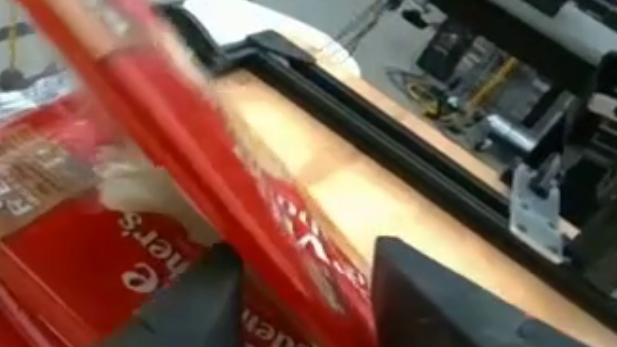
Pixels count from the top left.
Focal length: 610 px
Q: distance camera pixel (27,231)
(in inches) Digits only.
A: 4.4
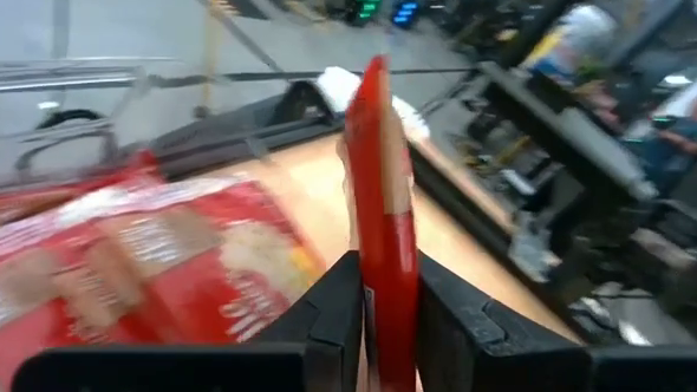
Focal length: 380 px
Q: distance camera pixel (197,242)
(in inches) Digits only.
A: 6.8
